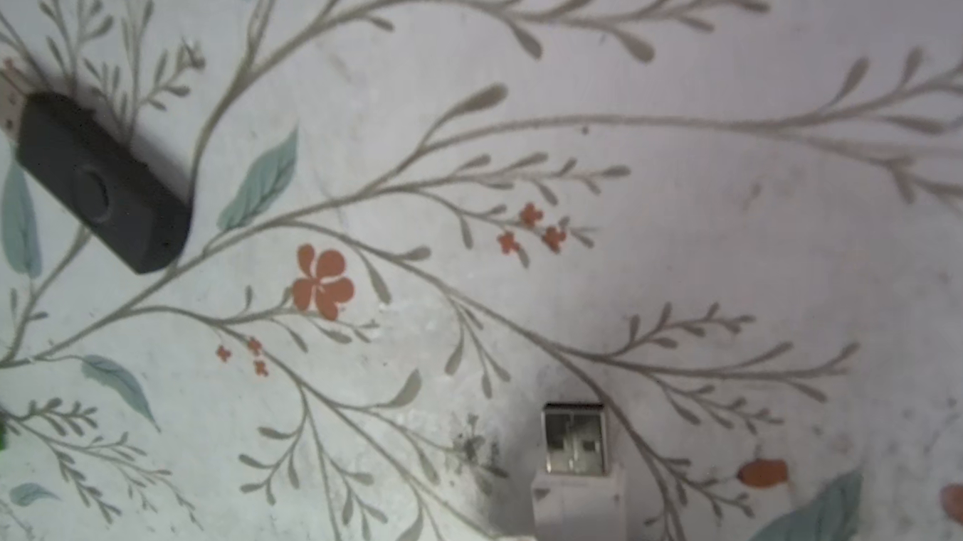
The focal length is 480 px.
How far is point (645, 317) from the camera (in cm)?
8.5
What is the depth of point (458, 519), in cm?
10.7
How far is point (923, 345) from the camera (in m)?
0.075
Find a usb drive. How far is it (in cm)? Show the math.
Location: (69, 153)
Endpoints: (56, 197), (112, 137)
Span in the image = sqrt((112 - 56)**2 + (197 - 137)**2) = 82 px
Actual span ~ 1.8 cm
Depth = focal length * actual span / span in the image = 480 * 1.8 / 82 = 10.5 cm
